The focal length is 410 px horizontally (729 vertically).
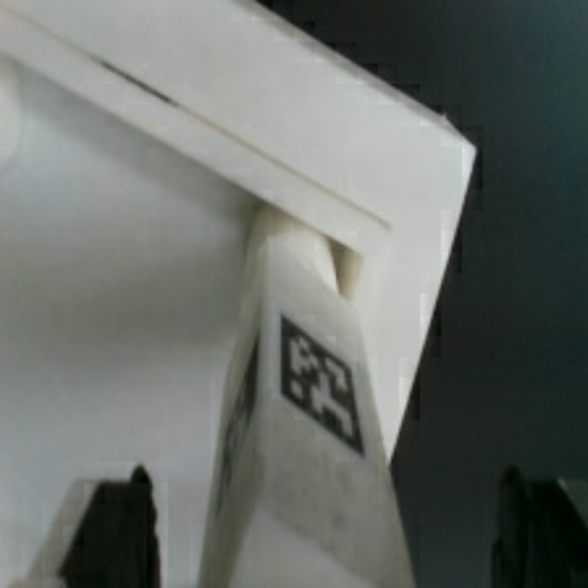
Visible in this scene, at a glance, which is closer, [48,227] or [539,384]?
[48,227]

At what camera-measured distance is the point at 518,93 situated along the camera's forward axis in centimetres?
15.5

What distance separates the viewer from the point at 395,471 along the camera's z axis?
192 millimetres

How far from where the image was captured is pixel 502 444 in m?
0.191

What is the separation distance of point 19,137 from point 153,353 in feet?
0.210

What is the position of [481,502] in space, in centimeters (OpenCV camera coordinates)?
(8.7, 5.7, 19.8)

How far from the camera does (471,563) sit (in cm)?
20.7

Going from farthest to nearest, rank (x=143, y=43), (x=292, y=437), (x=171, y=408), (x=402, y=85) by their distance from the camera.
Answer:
(x=171, y=408)
(x=402, y=85)
(x=143, y=43)
(x=292, y=437)

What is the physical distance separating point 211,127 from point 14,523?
0.149 meters

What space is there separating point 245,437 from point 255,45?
0.067 metres

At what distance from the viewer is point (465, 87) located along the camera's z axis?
0.502 ft

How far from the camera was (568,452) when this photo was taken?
0.194 m

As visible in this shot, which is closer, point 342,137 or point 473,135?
point 342,137

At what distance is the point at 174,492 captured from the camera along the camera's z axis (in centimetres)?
18.6

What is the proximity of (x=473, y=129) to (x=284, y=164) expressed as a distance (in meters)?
0.077

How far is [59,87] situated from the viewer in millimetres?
144

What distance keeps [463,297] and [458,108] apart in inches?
1.76

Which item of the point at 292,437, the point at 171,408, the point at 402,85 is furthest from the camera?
the point at 171,408

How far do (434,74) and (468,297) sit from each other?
55 mm

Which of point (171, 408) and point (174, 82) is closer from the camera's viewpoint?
point (174, 82)

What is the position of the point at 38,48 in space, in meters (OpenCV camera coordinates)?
(-0.073, -0.038, 0.116)

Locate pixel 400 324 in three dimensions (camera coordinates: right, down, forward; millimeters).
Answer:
(35, 7, 142)

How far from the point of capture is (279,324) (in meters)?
0.097
